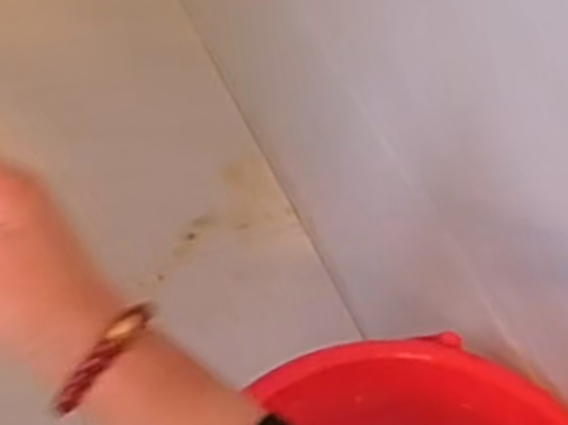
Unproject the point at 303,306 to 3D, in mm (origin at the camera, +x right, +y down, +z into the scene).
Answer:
(22, 104, 1069)

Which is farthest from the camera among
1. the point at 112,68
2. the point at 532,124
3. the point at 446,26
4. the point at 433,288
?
the point at 112,68

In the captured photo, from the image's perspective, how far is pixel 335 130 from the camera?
98.4 cm

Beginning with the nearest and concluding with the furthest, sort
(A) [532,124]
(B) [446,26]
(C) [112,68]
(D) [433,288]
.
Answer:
(A) [532,124]
(B) [446,26]
(D) [433,288]
(C) [112,68]

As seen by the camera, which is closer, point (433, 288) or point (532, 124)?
point (532, 124)

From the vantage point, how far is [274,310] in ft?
3.519

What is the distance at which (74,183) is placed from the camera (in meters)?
1.656

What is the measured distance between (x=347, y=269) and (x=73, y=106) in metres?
0.737

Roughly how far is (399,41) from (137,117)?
0.872m

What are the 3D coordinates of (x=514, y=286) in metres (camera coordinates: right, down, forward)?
(0.174, 0.056, 0.728)

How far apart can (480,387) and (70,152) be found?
109.7cm

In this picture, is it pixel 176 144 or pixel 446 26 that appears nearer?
pixel 446 26

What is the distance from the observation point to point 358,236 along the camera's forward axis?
3.298ft

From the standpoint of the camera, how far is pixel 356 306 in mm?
1069

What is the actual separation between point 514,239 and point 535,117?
105 millimetres

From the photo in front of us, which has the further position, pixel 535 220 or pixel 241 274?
pixel 241 274

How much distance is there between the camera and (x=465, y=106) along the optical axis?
0.733m

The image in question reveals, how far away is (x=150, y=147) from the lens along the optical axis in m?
1.620

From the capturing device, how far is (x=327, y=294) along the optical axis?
1070mm

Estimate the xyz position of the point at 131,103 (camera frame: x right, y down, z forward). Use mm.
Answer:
(-256, -183, 1599)

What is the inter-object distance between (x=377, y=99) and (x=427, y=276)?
0.543ft

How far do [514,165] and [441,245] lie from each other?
0.146 m

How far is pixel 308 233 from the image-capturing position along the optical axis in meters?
1.114
